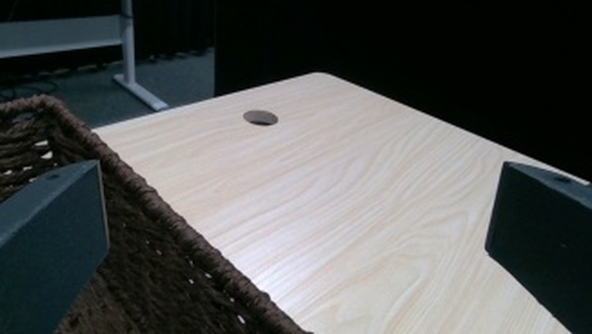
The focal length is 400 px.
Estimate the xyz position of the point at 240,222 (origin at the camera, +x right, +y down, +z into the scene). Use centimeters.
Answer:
(-5.1, 5.1, 36.3)

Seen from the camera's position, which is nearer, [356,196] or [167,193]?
[167,193]

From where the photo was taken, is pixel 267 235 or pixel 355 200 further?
pixel 355 200

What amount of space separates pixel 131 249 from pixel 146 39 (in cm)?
249.0

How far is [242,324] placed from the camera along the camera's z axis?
16.2 cm

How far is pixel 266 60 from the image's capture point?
145.9 centimetres

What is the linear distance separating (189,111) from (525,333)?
0.434 metres

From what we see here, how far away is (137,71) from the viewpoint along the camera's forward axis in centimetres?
233.2

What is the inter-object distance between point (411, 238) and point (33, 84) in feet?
7.340

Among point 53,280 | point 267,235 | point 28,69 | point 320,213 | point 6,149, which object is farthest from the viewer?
point 28,69

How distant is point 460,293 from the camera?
1.117ft

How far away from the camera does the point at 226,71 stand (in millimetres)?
1598

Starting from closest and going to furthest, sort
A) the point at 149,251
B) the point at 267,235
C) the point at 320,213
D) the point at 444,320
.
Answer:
the point at 149,251 → the point at 444,320 → the point at 267,235 → the point at 320,213

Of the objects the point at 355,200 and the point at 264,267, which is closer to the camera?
the point at 264,267

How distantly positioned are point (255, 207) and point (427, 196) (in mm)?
197

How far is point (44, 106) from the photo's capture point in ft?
0.815

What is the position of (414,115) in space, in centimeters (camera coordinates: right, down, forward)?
(19.0, -8.4, 64.9)

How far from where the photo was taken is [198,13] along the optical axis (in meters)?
2.587

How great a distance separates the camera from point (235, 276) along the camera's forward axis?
15.8cm

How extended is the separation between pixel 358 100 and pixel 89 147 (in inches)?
19.91

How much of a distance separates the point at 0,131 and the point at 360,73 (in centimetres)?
105.3

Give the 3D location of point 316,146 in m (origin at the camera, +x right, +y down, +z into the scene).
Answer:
(0.026, -0.027, 0.508)

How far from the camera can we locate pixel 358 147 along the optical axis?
523 mm
